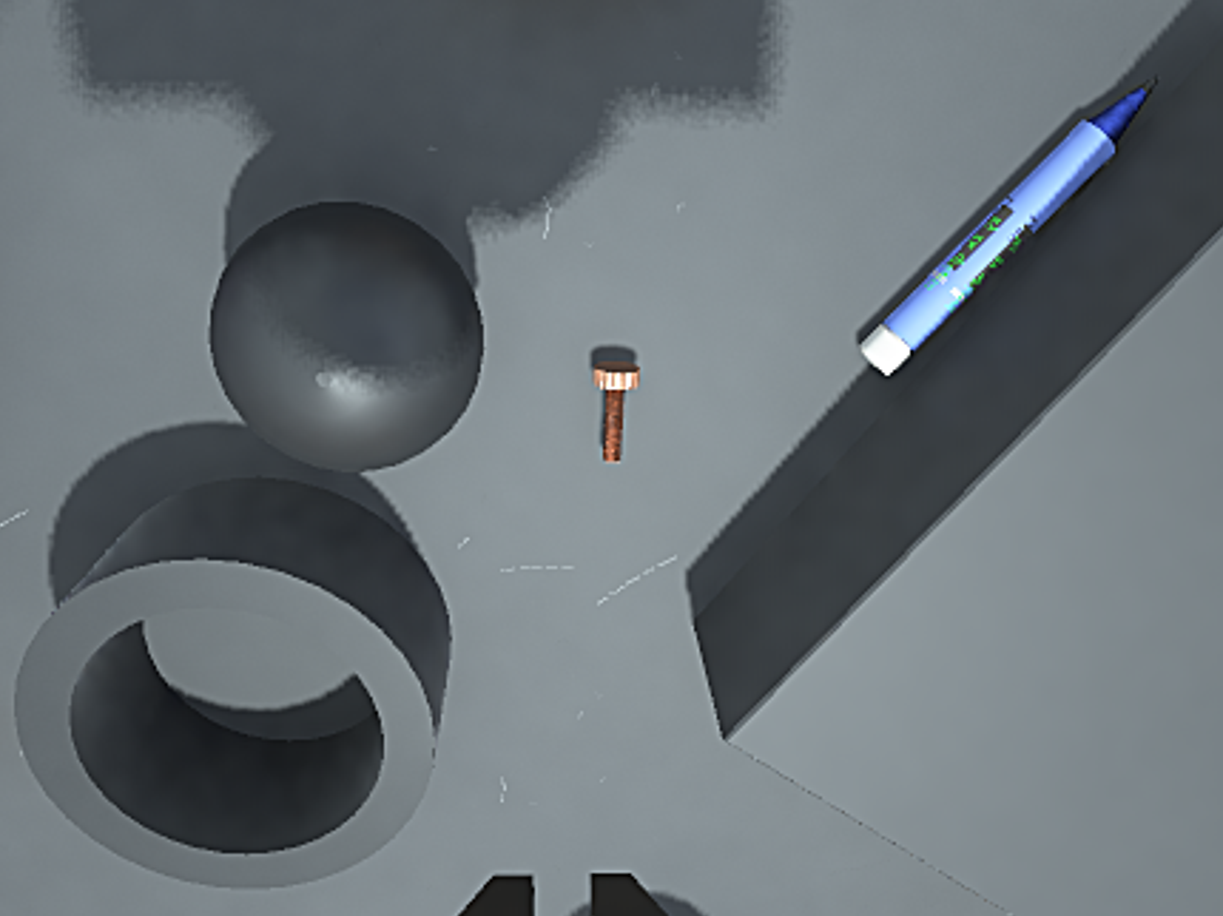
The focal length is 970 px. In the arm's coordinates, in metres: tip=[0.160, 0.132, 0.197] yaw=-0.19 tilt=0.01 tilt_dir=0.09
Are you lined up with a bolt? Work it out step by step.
Bolt: pixel (612, 385)
Where the gripper would land: (554, 438)
Gap right in the picture ≈ 0.015 m
Gap up in the picture ≈ 0.019 m
Picture right, in the arm's axes = (cos(yaw), sin(yaw)) = (cos(-0.19), sin(-0.19)) = (0.982, -0.189)
Picture up, in the arm's axes = (-sin(yaw), cos(yaw)) = (0.189, 0.982)
Move = gap right * picture right + gap up * picture up = 0.015 * (0.982, -0.189) + 0.019 * (0.189, 0.982) = (0.018, 0.016) m
Goal = tip + move = (0.160, 0.132) + (0.018, 0.016) = (0.178, 0.148) m
Length of the move = sqrt(0.018^2 + 0.016^2) = 0.024 m
Lined up (within 0.02 m)? 0.024 >= 0.02, so no
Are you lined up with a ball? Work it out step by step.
Ball: pixel (345, 337)
Where the gripper would land: (554, 438)
Gap right in the picture ≈ -0.041 m
Gap up in the picture ≈ 0.043 m
Picture right, in the arm's axes = (cos(yaw), sin(yaw)) = (cos(-0.19), sin(-0.19)) = (0.982, -0.189)
Picture up, in the arm's axes = (-sin(yaw), cos(yaw)) = (0.189, 0.982)
Move = gap right * picture right + gap up * picture up = -0.041 * (0.982, -0.189) + 0.043 * (0.189, 0.982) = (-0.032, 0.050) m
Goal = tip + move = (0.160, 0.132) + (-0.032, 0.050) = (0.128, 0.182) m
Length of the move = sqrt((-0.032)^2 + 0.050^2) = 0.059 m
Lined up (within 0.02 m)? 0.059 >= 0.02, so no
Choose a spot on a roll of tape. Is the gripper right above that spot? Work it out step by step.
Roll of tape: pixel (206, 769)
Where the gripper would land: (554, 438)
Gap right in the picture ≈ -0.101 m
Gap up in the picture ≈ -0.094 m
Picture right, in the arm's axes = (cos(yaw), sin(yaw)) = (cos(-0.19), sin(-0.19)) = (0.982, -0.189)
Picture up, in the arm's axes = (-sin(yaw), cos(yaw)) = (0.189, 0.982)
Move = gap right * picture right + gap up * picture up = -0.101 * (0.982, -0.189) + (-0.094) * (0.189, 0.982) = (-0.117, -0.073) m
Goal = tip + move = (0.160, 0.132) + (-0.117, -0.073) = (0.043, 0.059) m
Length of the move = sqrt((-0.117)^2 + (-0.073)^2) = 0.138 m
Lined up (within 0.02 m)? 0.138 >= 0.02, so no
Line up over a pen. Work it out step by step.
Pen: pixel (1002, 231)
Where the gripper would land: (554, 438)
Gap right in the picture ≈ 0.108 m
Gap up in the picture ≈ 0.057 m
Picture right, in the arm's axes = (cos(yaw), sin(yaw)) = (cos(-0.19), sin(-0.19)) = (0.982, -0.189)
Picture up, in the arm's axes = (-sin(yaw), cos(yaw)) = (0.189, 0.982)
Move = gap right * picture right + gap up * picture up = 0.108 * (0.982, -0.189) + 0.057 * (0.189, 0.982) = (0.117, 0.036) m
Goal = tip + move = (0.160, 0.132) + (0.117, 0.036) = (0.277, 0.168) m
Length of the move = sqrt(0.117^2 + 0.036^2) = 0.122 m
Lined up already (within 0.02 m)? 0.122 >= 0.02, so no
